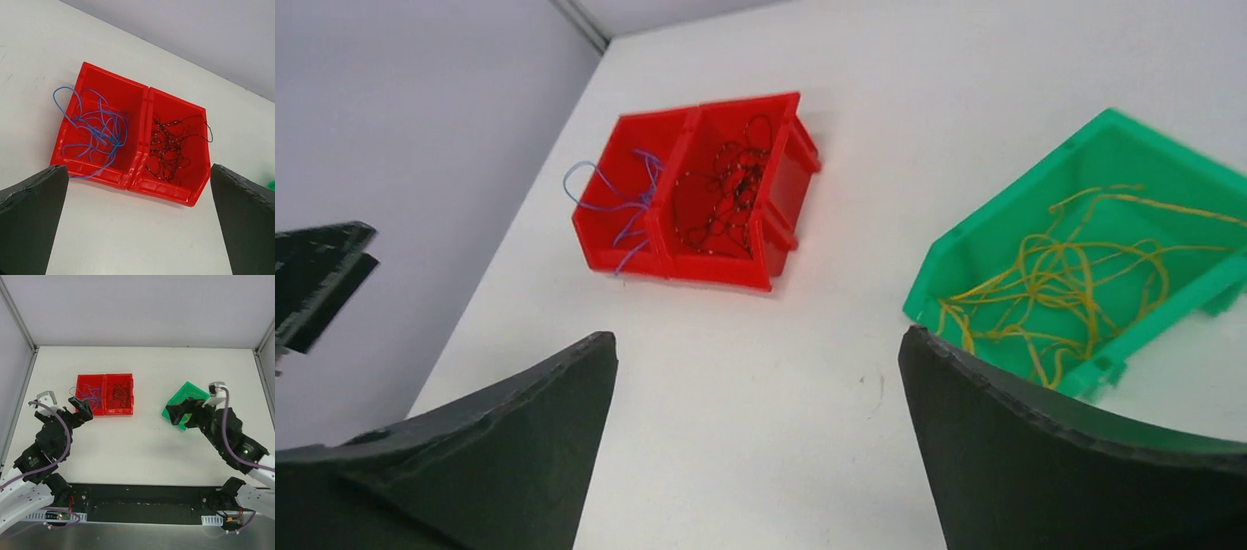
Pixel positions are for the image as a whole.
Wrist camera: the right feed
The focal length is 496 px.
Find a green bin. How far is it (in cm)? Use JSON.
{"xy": [1009, 217], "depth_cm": 32.7}
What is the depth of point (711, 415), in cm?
44.0
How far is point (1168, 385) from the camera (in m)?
0.299
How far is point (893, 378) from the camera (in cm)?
38.0
